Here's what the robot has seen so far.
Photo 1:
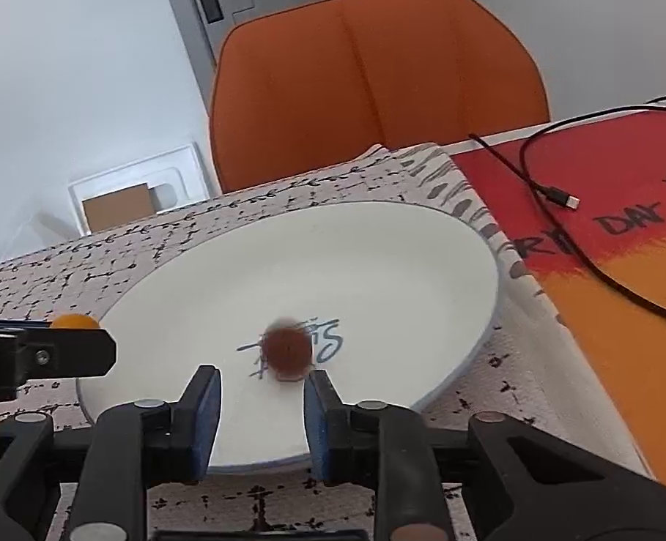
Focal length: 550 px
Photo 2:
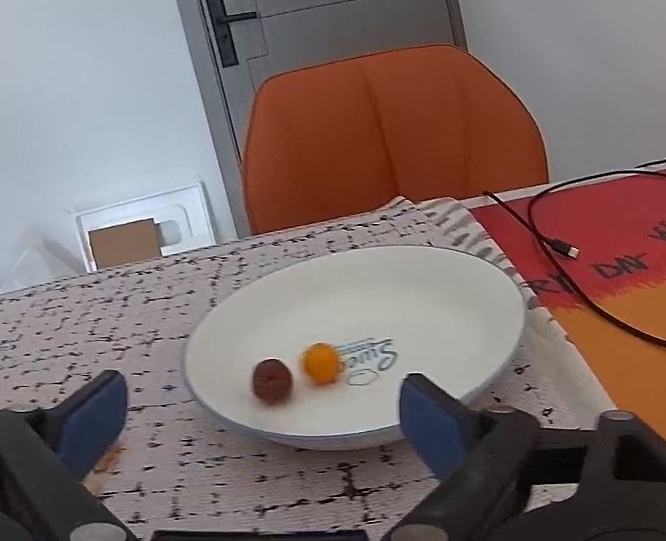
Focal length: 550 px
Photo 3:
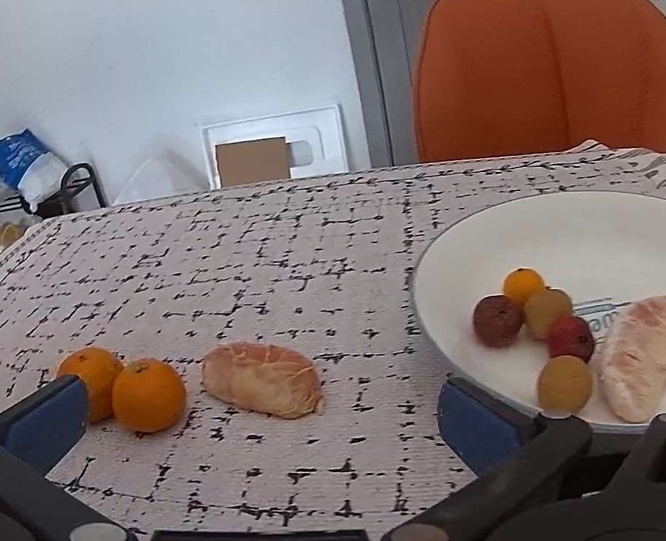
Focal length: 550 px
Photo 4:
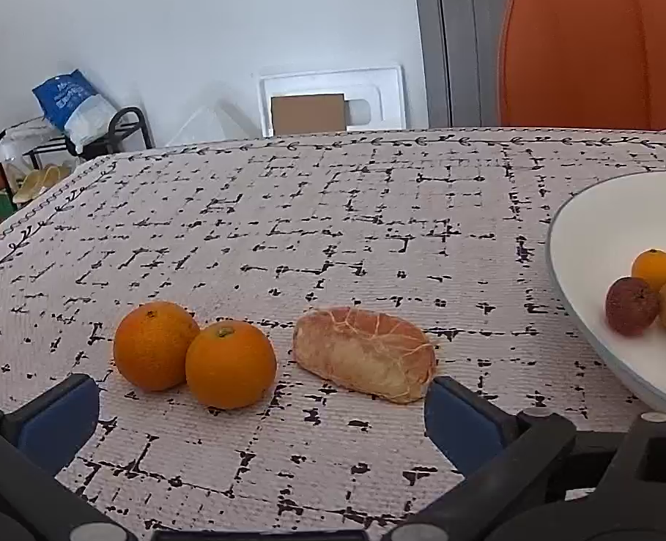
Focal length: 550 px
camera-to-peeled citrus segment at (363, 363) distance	8.9 in
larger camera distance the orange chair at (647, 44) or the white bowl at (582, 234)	the orange chair
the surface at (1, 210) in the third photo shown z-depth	73.7 in
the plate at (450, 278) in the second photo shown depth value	14.7 in
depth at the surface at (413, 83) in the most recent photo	64.6 in
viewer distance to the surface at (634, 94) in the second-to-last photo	27.4 in
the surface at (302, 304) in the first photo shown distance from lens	12.3 in
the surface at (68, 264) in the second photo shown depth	71.1 in
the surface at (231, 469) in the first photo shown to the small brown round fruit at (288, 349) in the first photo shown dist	3.5 in
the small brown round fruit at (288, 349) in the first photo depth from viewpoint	10.3 in
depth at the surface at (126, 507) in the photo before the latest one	8.6 in
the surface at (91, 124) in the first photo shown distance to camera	63.9 in
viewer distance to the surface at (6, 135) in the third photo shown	73.0 in
